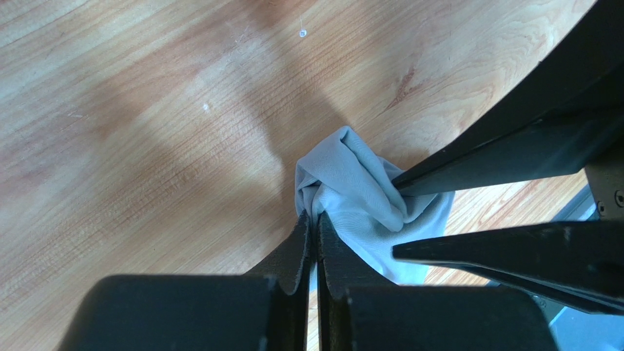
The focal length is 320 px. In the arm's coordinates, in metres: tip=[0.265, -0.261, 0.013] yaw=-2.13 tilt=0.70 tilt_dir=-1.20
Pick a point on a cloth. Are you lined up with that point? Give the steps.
Cloth: pixel (359, 190)
Going straight down, the gripper lands at: (308, 212)
Error right in the image ≈ 0.015 m
Error up in the image ≈ 0.017 m
Image right, in the arm's axes = (cos(yaw), sin(yaw)) = (cos(-2.13), sin(-2.13)) = (-0.531, -0.848)
Image up, in the arm's axes = (-sin(yaw), cos(yaw)) = (0.848, -0.531)
Move = error right × image right + error up × image up = 0.015 × (-0.531, -0.848) + 0.017 × (0.848, -0.531) = (0.006, -0.022) m
Target = tip + move = (0.265, -0.261) + (0.006, -0.022) = (0.271, -0.283) m
Distance to move = √(0.006² + (-0.022)²) = 0.023 m
Lined up (within 0.02 m)? 0.023 ≥ 0.02, so no
